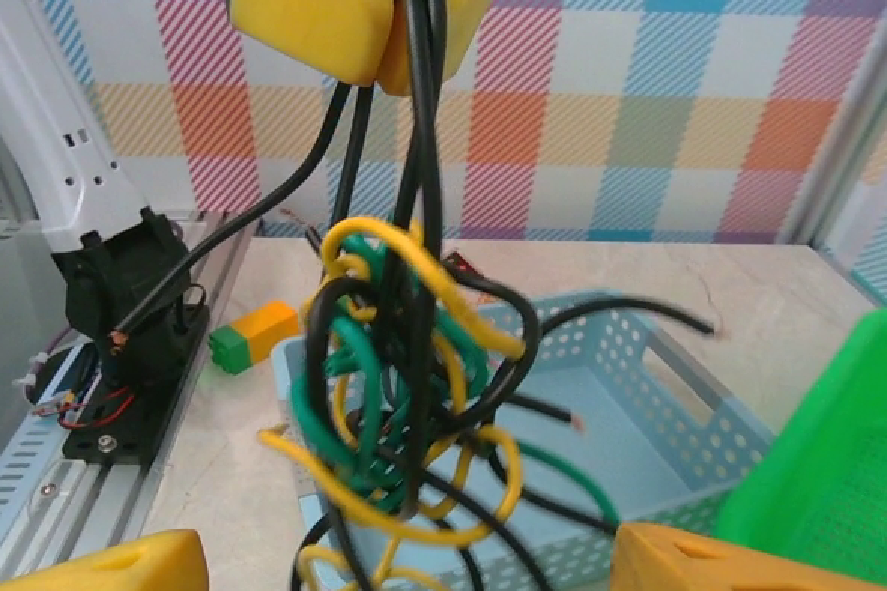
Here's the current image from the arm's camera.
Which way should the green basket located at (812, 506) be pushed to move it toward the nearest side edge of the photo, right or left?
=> right
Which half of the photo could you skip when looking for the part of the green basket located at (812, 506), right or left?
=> left
